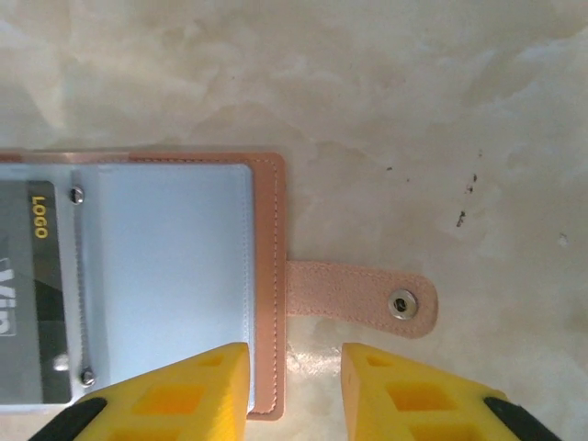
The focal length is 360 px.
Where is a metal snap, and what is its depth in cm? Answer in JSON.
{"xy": [402, 305], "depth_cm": 13.9}
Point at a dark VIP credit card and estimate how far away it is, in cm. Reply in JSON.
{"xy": [33, 340], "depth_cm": 13.5}
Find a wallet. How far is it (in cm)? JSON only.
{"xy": [143, 262], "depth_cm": 13.4}
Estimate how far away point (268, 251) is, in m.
0.136
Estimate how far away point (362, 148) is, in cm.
13.5
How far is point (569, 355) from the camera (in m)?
0.141
